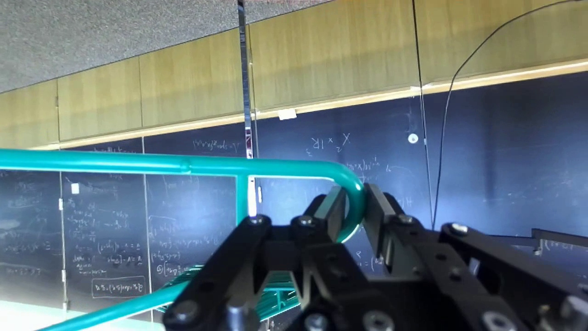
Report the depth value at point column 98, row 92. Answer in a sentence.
The z-distance from the camera to point column 98, row 92 is 2.80 meters.
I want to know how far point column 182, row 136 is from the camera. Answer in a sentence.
The photo places point column 182, row 136 at a depth of 2.44 meters.
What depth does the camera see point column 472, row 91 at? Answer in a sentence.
Point column 472, row 91 appears at a camera distance of 1.73 meters.
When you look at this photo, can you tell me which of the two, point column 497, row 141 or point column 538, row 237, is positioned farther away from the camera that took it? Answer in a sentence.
Between point column 497, row 141 and point column 538, row 237, the greater distance from the camera belongs to point column 497, row 141.
